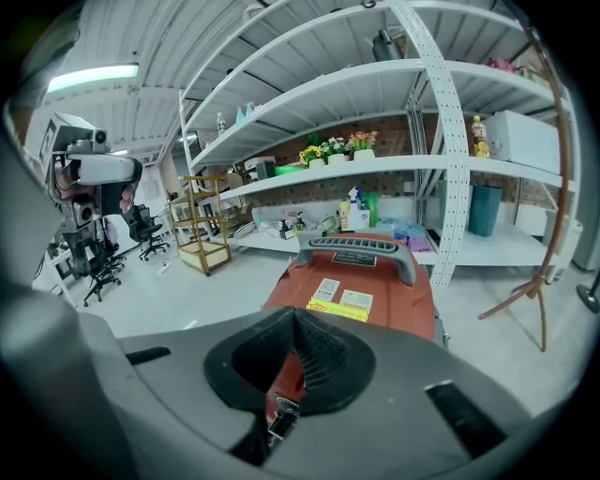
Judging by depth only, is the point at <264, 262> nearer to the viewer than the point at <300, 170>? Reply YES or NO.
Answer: NO
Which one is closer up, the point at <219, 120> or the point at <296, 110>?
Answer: the point at <296, 110>
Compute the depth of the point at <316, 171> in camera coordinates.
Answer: 0.65 m
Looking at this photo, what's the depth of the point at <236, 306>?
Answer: 0.74 m
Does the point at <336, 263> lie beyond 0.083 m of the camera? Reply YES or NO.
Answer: YES
